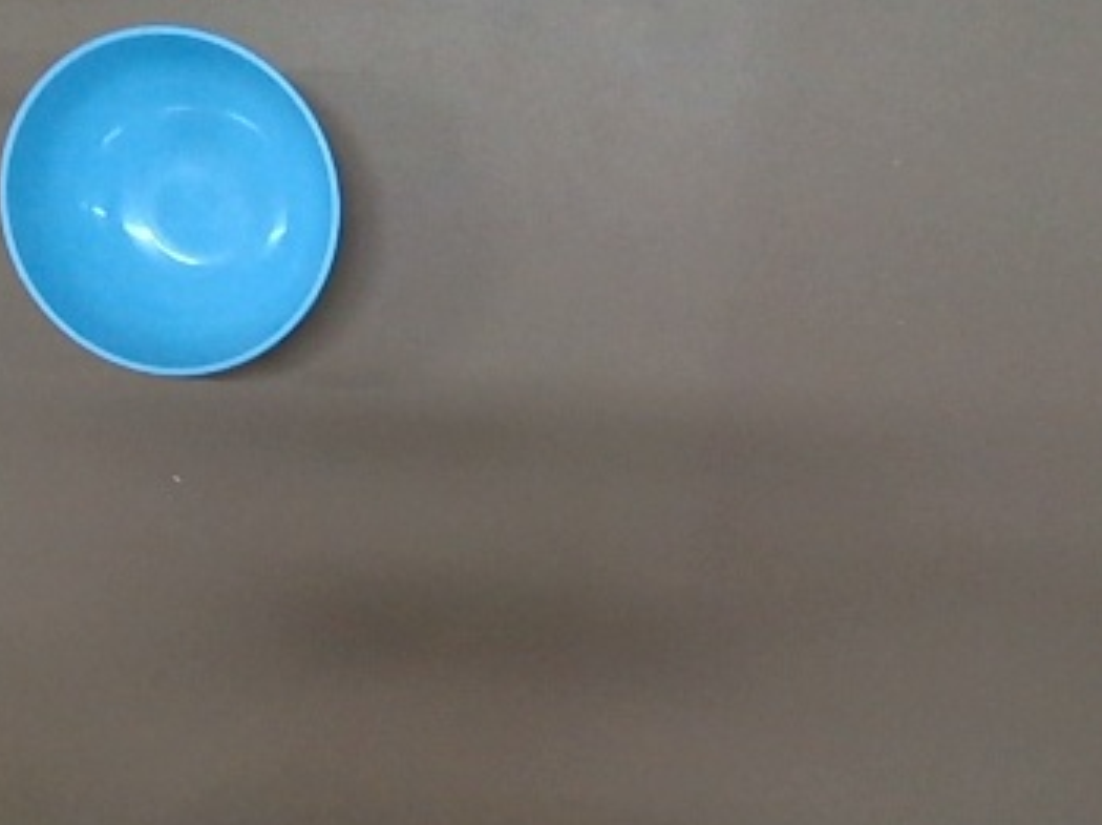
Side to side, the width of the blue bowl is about 0.13 metres.
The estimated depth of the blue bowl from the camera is 0.52 metres.
